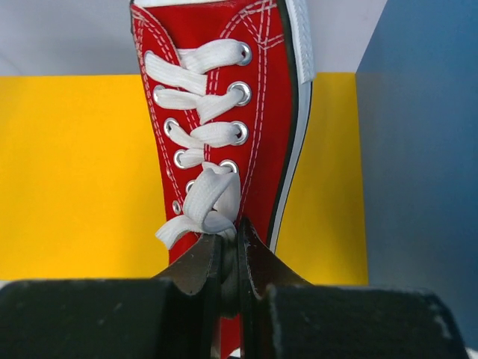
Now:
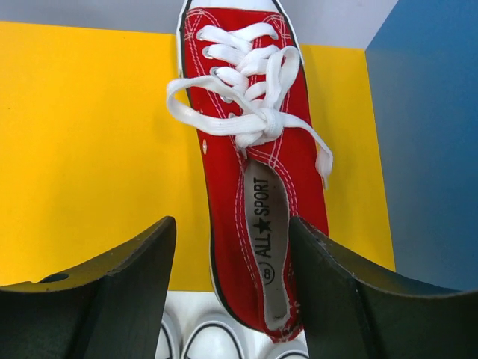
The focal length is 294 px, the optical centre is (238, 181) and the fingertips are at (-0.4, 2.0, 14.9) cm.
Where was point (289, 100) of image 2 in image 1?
[260, 143]
